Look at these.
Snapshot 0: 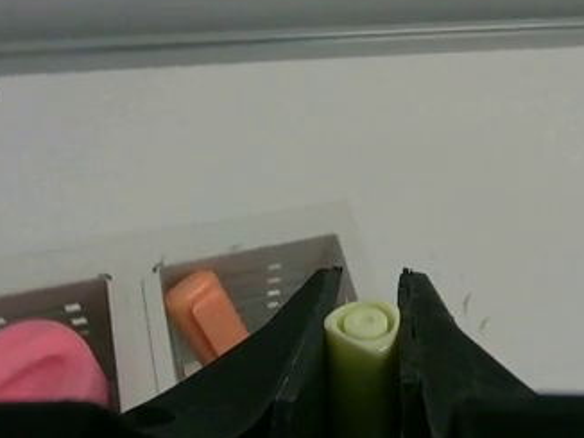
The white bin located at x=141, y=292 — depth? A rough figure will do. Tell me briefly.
282mm.

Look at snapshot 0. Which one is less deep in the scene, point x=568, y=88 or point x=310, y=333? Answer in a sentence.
Point x=310, y=333 sits closer.

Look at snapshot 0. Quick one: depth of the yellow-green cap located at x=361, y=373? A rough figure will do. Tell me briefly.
Maybe 109mm.

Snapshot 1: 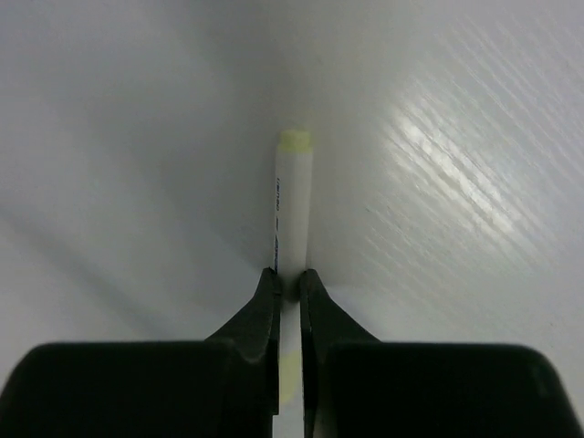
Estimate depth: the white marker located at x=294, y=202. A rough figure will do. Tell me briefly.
Depth: 133mm.

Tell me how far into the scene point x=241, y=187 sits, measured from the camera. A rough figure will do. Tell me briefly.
140mm from the camera.

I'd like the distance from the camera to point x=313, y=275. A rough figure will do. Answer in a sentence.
It's about 131mm away.

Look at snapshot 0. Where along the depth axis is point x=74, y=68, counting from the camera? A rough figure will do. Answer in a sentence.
The depth is 536mm.

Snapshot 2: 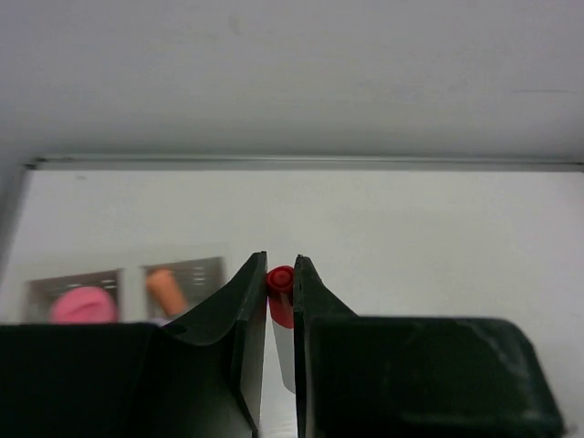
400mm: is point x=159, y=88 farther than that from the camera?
Yes

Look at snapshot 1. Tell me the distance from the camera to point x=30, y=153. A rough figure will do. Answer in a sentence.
Its depth is about 147mm.

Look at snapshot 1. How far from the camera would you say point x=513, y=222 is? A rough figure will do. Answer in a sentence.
Its depth is about 131mm.

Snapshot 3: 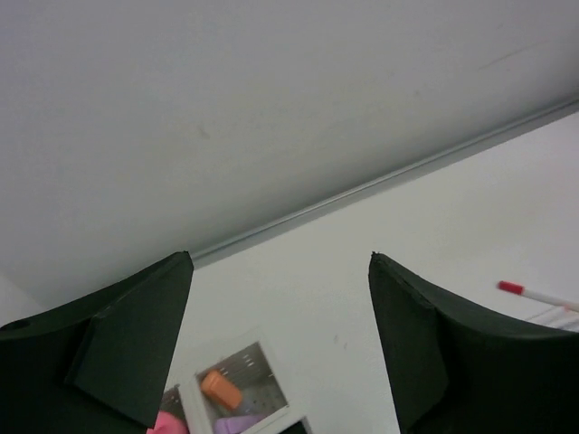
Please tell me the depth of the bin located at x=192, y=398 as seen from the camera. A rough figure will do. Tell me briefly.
Roughly 353mm.

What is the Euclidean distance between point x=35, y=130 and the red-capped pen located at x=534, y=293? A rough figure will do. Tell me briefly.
717mm

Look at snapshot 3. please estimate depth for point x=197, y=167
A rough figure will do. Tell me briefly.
About 576mm.

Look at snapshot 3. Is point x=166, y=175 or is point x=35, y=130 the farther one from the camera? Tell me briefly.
Probably point x=166, y=175.

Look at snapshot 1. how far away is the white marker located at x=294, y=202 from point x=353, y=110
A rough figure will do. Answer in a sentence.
That's roughly 39mm.

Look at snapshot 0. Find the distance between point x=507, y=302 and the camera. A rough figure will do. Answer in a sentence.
The camera is 428mm from point x=507, y=302.

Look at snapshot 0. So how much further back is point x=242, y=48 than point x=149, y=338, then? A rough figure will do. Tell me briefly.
Approximately 285mm.

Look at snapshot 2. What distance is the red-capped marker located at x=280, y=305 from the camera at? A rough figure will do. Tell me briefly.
Around 137mm.

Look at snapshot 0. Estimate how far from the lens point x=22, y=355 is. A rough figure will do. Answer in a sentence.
The depth is 240mm.

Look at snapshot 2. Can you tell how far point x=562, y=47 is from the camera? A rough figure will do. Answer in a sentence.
Its depth is about 612mm.

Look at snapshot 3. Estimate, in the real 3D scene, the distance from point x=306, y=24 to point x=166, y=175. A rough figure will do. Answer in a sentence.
It's about 308mm.

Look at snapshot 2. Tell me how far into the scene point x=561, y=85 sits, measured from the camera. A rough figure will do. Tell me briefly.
682mm, roughly.

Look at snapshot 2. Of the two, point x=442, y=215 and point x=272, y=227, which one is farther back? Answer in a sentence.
Point x=442, y=215 is further.

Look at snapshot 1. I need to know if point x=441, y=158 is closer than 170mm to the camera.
Yes

